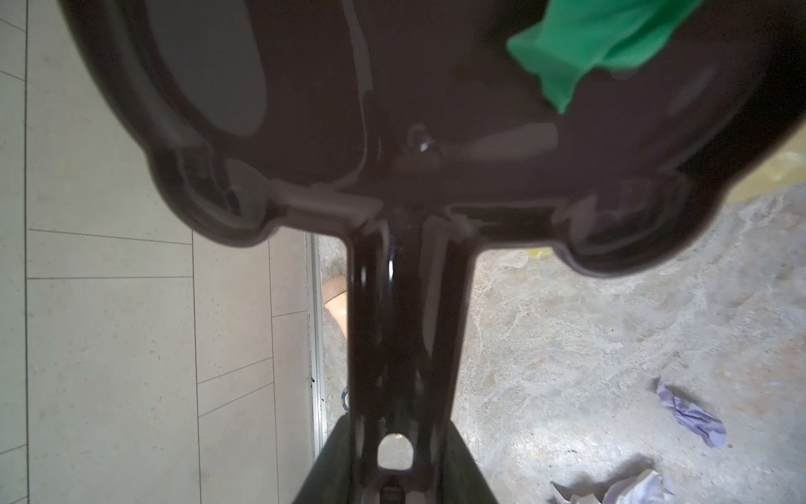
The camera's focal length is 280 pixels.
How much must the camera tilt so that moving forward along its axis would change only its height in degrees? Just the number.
18

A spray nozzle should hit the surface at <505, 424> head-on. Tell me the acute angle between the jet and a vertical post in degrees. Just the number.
0

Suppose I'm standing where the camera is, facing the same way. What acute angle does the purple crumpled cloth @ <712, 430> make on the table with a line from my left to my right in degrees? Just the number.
36

